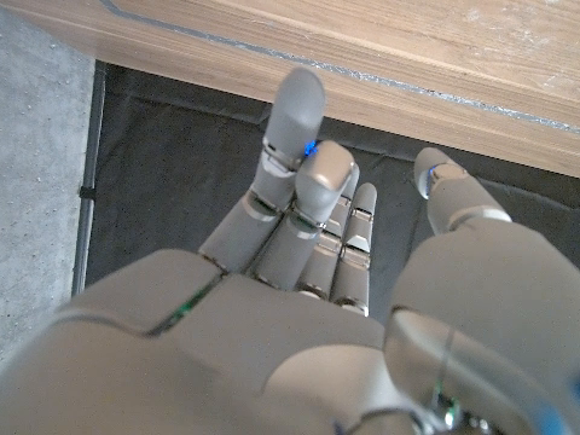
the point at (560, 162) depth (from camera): 19.8 inches
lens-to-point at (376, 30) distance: 10.4 inches
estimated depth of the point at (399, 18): 9.3 inches
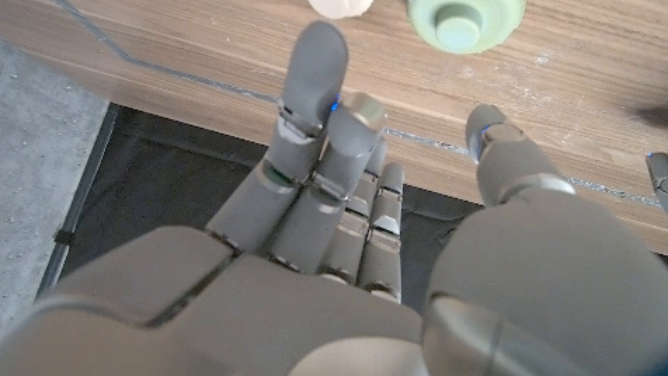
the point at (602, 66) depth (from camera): 7.7 inches
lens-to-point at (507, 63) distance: 8.7 inches
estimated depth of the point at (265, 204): 3.9 inches
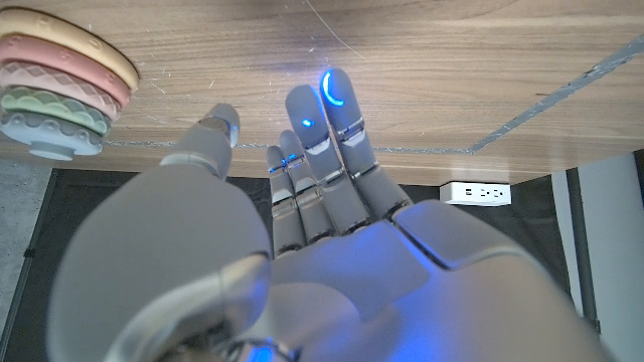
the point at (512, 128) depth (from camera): 11.6 inches
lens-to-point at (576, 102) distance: 9.2 inches
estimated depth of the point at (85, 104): 7.6 inches
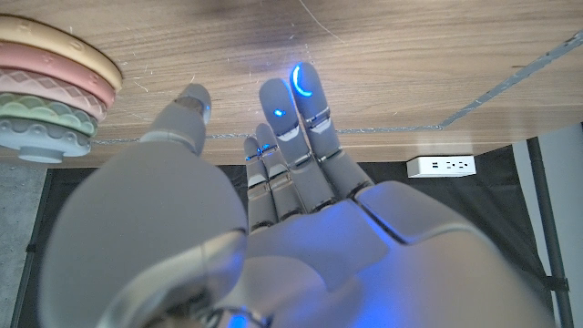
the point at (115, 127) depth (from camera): 14.5 inches
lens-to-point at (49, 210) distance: 29.6 inches
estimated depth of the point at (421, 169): 21.4 inches
